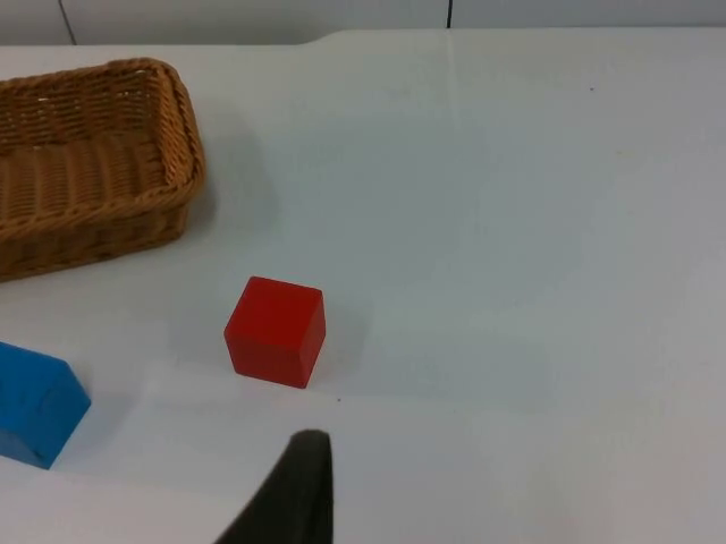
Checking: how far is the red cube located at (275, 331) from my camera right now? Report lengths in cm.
42.1 cm
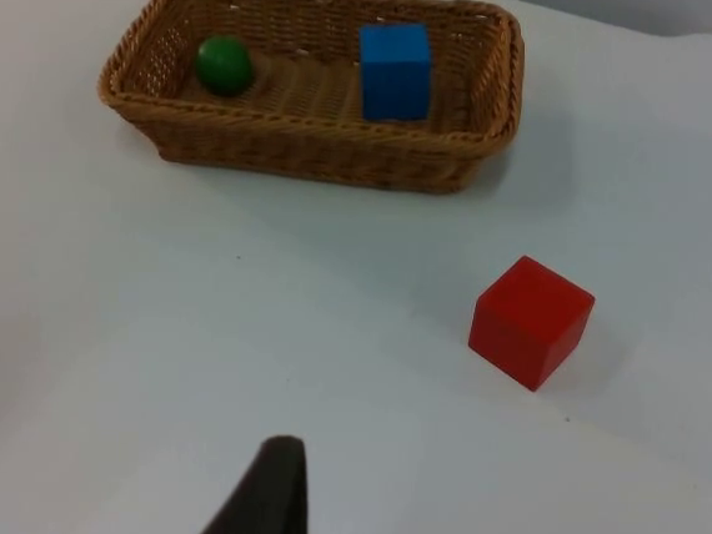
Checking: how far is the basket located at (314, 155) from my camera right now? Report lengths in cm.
53.7 cm
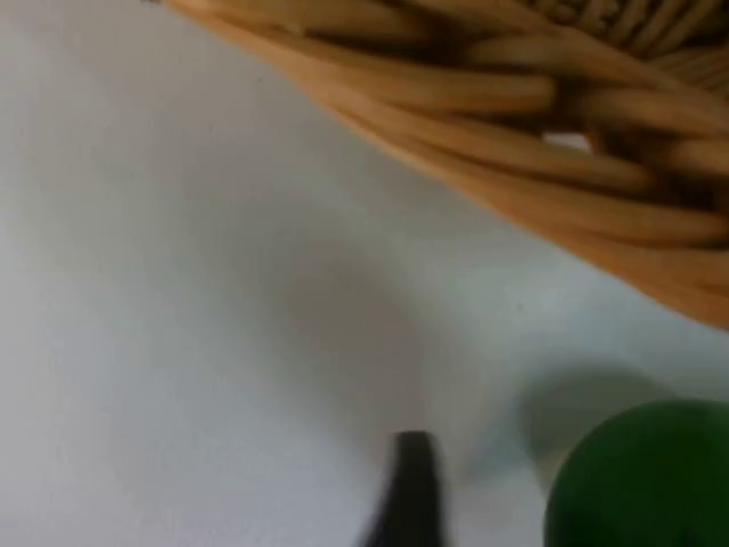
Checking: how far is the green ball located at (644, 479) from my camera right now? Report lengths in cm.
9.4 cm
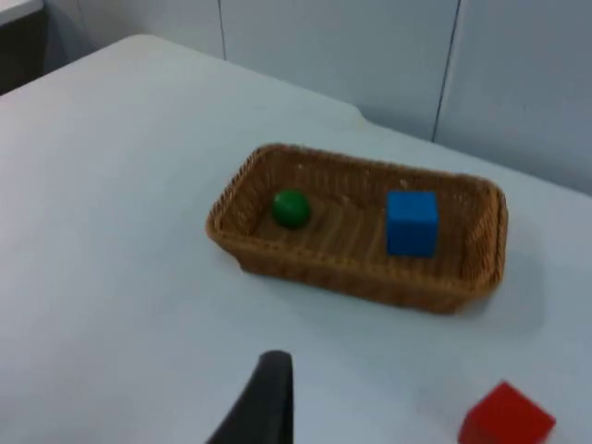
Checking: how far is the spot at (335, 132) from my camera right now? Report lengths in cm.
81.8 cm
